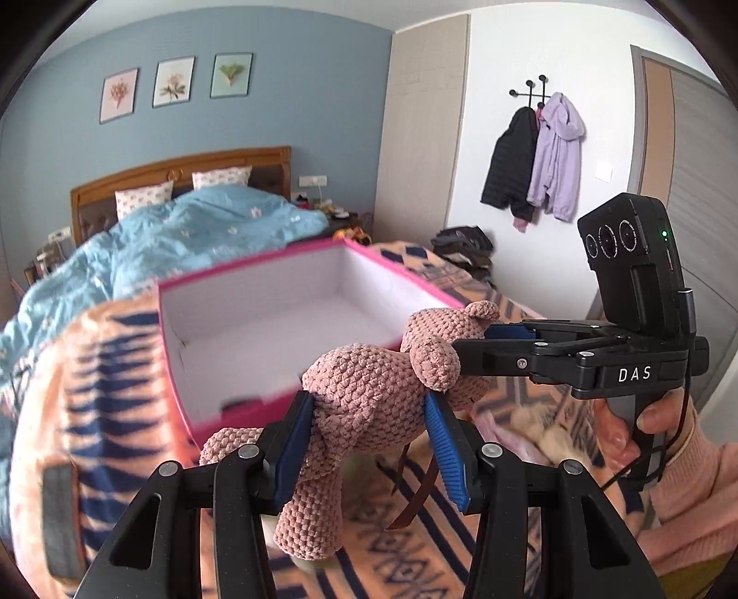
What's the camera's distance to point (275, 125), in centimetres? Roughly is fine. It's roughly 168 centimetres from the lens.
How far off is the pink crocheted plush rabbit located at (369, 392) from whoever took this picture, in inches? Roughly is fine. Somewhere near 4 inches.
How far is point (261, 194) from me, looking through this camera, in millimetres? About 1592 millimetres from the camera.
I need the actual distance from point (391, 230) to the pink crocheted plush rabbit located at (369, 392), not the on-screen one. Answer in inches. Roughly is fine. That's roughly 98 inches.
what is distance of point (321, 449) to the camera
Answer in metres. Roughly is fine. Roughly 0.10 metres from the viewpoint.
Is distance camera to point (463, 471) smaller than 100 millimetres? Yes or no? Yes.
